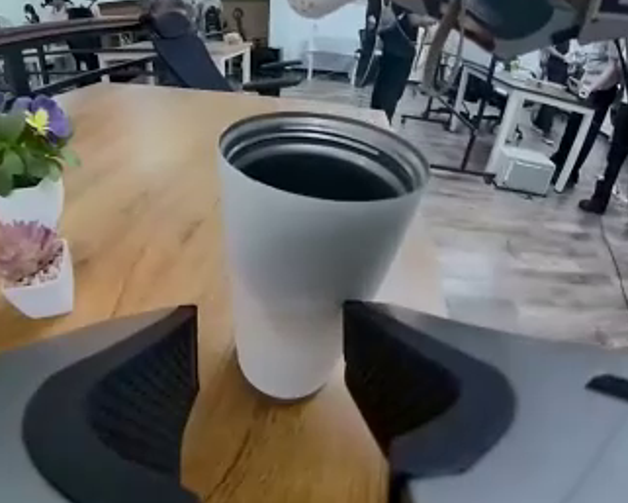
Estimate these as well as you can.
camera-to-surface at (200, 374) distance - 8 in.
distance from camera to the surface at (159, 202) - 13 in.
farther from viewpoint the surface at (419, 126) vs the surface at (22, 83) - The surface at (419, 126).
